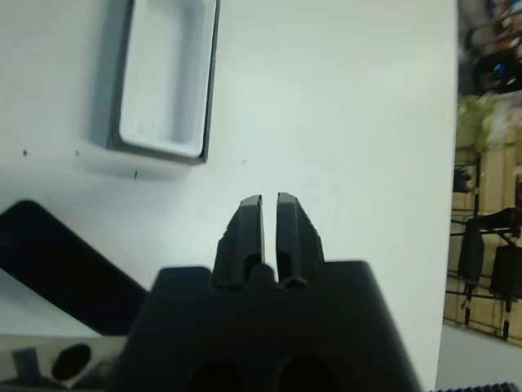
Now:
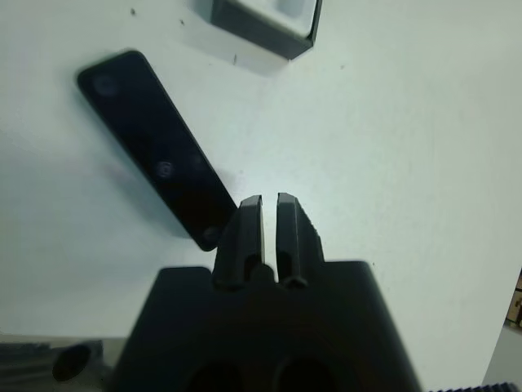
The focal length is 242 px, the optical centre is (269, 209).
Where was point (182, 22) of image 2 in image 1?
[77, 153]
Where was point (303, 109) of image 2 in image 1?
[210, 202]
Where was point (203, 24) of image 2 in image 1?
[99, 151]
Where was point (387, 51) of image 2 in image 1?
[283, 142]
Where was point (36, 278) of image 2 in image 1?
out of view
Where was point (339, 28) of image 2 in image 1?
[236, 131]
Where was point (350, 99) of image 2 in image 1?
[254, 186]
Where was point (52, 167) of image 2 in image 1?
out of view
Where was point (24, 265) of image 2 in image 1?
out of view
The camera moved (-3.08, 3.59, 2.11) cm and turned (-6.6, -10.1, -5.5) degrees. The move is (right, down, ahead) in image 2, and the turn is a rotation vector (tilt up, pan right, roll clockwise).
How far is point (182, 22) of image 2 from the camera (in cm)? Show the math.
Same point in image 1: (77, 153)
Lens distortion: small
Without the rotation = (77, 153) rotated by (6.6, 10.1, 5.5) degrees = (140, 116)
Disparity in y = 116 − 22 = 94 px
Pixels from centre = 116 − 209 = -93 px
Depth = (focal length × move down − pixels from centre × move ahead) / disparity = (242 × 3.59 − (-93) × 2.11) / 94 = (868.78 − (-196.23)) / 94 = 1065.01 / 94 = 11.3 cm
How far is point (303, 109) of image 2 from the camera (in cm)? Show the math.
Same point in image 1: (210, 202)
Lens distortion: small
Without the rotation = (210, 202) rotated by (6.6, 10.1, 5.5) degrees = (256, 171)
Disparity in y = 171 − 109 = 62 px
Pixels from centre = 171 − 209 = -38 px
Depth = (focal length × move down − pixels from centre × move ahead) / disparity = (242 × 3.59 − (-38) × 2.11) / 62 = (868.78 − (-80.18)) / 62 = 948.96 / 62 = 15.3 cm
